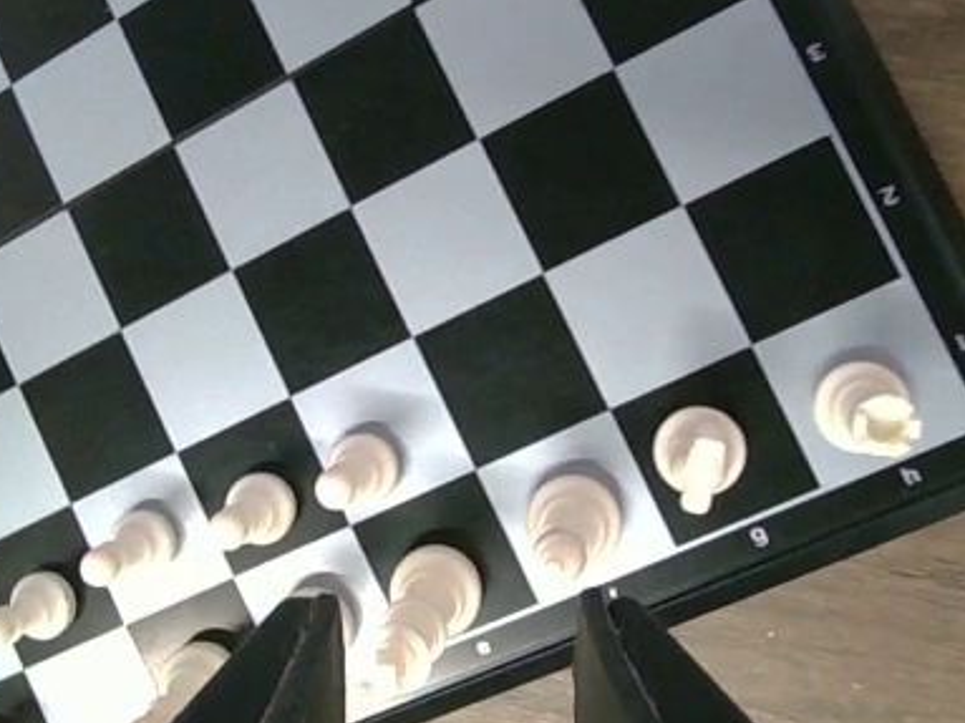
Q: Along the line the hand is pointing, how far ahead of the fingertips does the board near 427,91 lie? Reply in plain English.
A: Looking down the gripper's axis, the fingertips are behind the board near 427,91 by 139mm.
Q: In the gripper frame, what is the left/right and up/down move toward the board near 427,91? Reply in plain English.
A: Relative to where the gripper currently aims, the board near 427,91 lies 6mm to the left and 22mm up.
